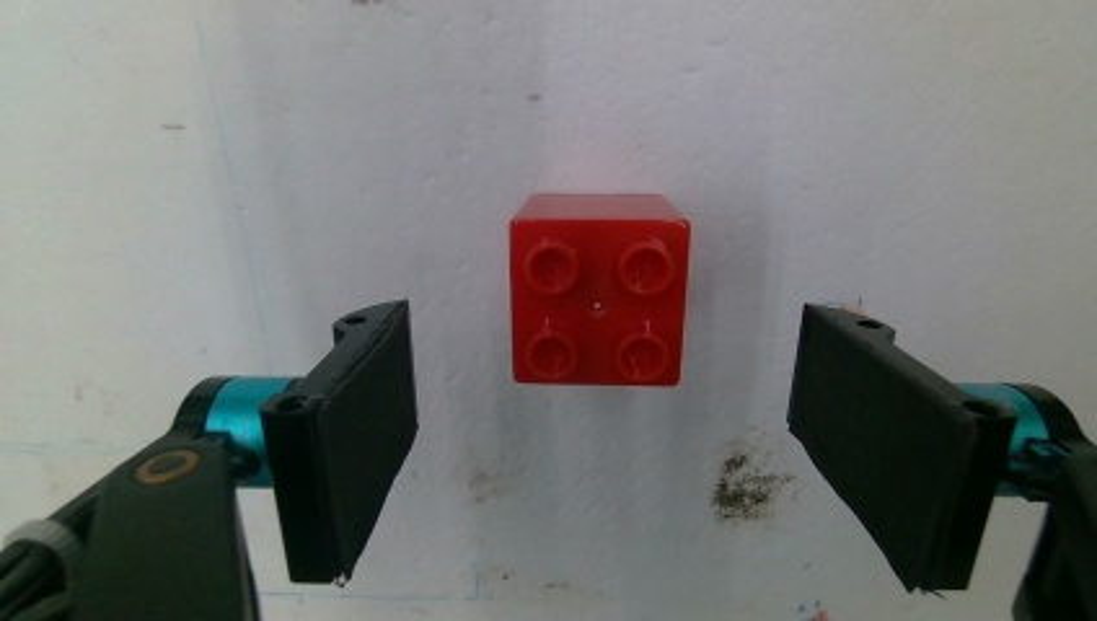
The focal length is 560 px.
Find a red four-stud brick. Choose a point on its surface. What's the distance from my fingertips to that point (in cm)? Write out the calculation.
Where the fingertips would meet: at (596, 348), depth ≈ 11.4 cm
Red four-stud brick: at (596, 288), depth ≈ 9.9 cm
Ahead = object depth − fingertip depth = 9.9 − 11.4 = -1.5 cm
Right of the fingertips ≈ -0.1 cm
Down from the fingertips ≈ -1.1 cm
Distance = √(ahead² + right² + down²) = √((-1.5)² + (-0.1)² + (-1.1)²) = 1.9 cm
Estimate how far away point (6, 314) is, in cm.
15.1
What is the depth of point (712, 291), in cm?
13.8
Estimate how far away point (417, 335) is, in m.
0.146
